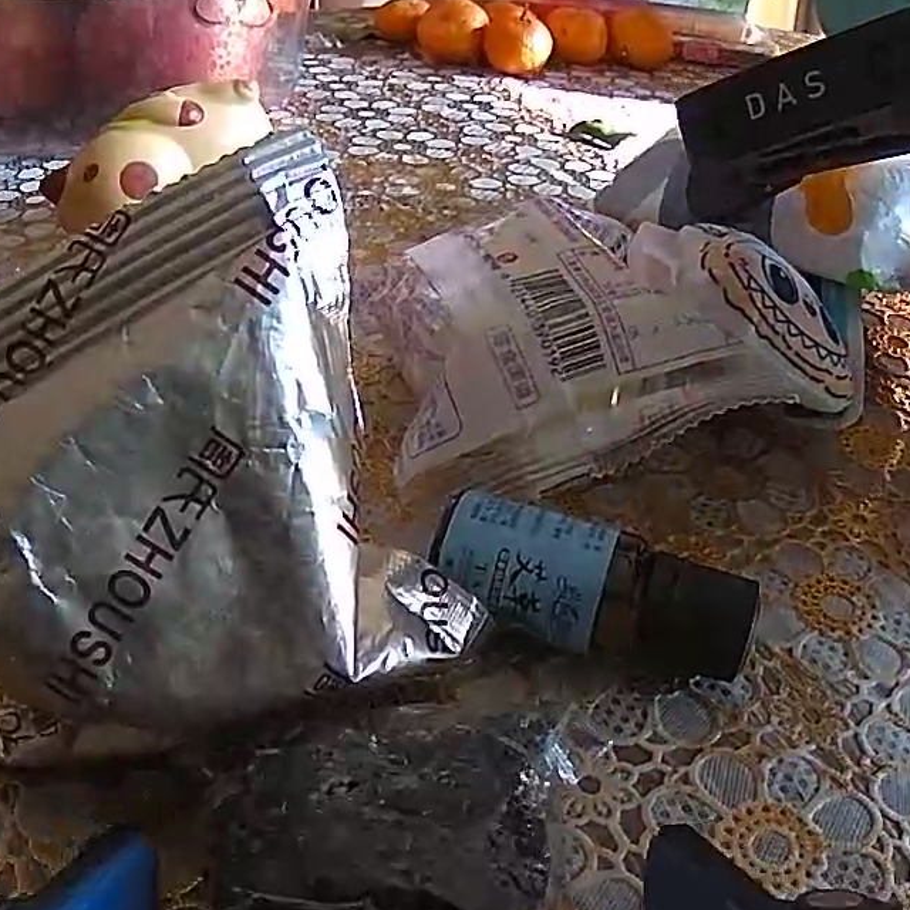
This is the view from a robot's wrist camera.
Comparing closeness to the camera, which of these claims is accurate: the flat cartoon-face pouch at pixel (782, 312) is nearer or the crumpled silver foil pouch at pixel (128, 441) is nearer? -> The crumpled silver foil pouch is nearer
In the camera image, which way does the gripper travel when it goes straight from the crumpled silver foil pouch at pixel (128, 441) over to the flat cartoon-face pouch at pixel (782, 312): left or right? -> Right
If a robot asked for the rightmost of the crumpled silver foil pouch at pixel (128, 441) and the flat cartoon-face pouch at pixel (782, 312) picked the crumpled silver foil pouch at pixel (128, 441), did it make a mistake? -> Yes
